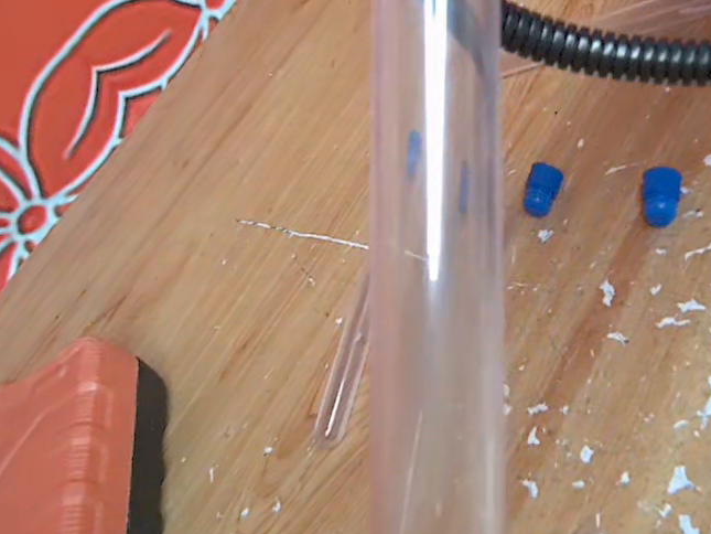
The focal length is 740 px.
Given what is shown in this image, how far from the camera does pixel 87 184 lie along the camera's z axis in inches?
23.80

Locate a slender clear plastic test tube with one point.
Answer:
(435, 134)

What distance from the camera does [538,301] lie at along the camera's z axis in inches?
12.39

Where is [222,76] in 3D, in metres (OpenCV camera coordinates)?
(-0.097, -0.138, 0.582)

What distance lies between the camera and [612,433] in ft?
0.877

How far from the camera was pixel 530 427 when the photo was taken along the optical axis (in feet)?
0.945

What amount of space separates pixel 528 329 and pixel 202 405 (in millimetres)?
181

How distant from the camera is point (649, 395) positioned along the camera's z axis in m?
0.266

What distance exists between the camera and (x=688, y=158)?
306 mm

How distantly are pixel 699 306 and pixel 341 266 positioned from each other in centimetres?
18.7

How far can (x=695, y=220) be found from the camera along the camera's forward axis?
0.951ft

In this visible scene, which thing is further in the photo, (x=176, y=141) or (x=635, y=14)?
(x=176, y=141)

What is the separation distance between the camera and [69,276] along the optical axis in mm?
547

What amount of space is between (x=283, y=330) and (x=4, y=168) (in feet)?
1.055

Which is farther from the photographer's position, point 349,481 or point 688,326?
point 349,481

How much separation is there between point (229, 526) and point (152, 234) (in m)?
0.225

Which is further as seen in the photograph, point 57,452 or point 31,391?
point 31,391

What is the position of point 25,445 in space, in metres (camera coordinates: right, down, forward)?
(-0.147, 0.075, 0.367)
